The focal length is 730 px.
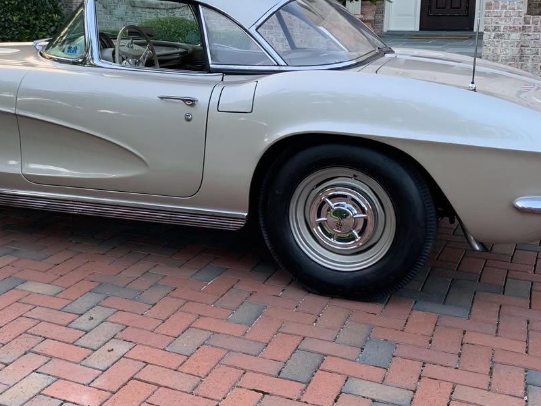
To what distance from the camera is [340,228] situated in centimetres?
355

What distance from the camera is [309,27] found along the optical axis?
153 inches

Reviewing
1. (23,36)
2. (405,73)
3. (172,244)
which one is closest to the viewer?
(405,73)

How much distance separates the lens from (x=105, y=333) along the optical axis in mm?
3249

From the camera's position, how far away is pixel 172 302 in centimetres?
358

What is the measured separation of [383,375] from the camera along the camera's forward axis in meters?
2.99

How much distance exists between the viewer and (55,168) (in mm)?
3949

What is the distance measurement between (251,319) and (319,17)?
171 cm

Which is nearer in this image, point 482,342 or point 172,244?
point 482,342

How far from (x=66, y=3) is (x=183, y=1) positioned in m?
11.3

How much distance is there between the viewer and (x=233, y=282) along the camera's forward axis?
3.84 meters

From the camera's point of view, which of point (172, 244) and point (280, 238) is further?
point (172, 244)

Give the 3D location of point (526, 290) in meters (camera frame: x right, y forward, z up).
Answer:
(1.28, 3.83, -0.43)

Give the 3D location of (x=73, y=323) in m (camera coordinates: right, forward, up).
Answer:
(-0.90, 3.33, -0.55)

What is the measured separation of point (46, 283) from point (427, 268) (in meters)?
2.03

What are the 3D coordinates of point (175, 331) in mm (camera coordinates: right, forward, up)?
(-424, 3295, -571)

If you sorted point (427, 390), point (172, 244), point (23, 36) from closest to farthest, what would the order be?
point (427, 390), point (172, 244), point (23, 36)

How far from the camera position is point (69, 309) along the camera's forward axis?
3.47 m

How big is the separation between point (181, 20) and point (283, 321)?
1675 mm

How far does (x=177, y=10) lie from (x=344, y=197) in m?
1.36

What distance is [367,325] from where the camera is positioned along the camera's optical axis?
11.1 feet

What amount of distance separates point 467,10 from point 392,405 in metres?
12.0

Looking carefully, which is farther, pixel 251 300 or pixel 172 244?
pixel 172 244
